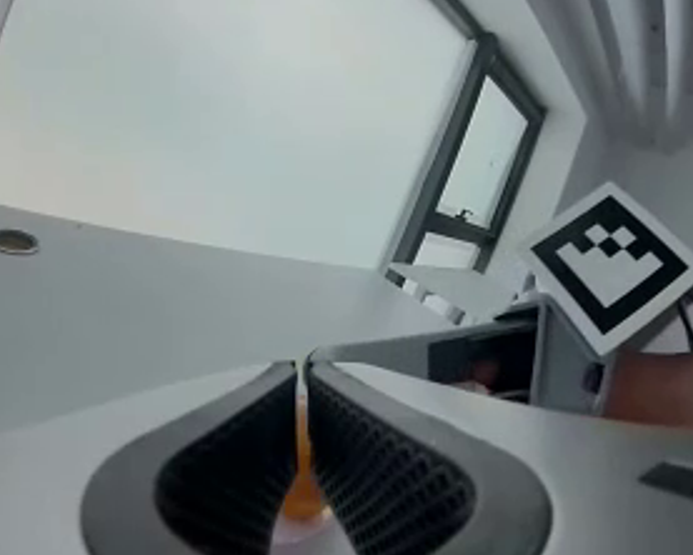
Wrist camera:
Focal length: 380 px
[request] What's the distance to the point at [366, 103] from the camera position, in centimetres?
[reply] Depth: 121.9 centimetres.
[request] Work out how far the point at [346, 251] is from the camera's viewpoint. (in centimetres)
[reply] The point at [346, 251] sits about 152.8 centimetres away.
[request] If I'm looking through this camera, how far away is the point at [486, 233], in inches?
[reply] I'd estimate 87.0 inches.
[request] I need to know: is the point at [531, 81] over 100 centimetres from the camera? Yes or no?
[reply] Yes.
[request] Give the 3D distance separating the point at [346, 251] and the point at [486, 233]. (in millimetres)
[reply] Looks like 1085 millimetres.
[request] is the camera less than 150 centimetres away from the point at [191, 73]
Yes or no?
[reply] Yes.
